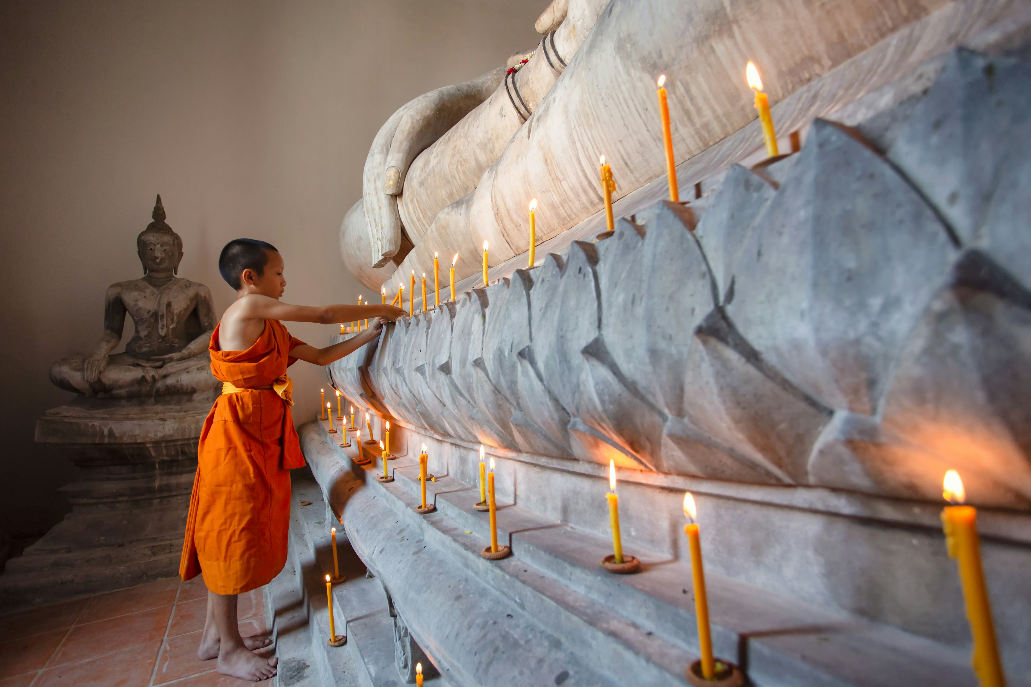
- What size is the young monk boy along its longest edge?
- 4.1 ft
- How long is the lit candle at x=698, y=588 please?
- 0.7 ft
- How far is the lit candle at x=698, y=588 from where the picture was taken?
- 2.2 ft
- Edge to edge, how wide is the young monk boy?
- 1.0 ft
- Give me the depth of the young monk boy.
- 5.7 ft
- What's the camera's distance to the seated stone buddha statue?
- 10.9 ft
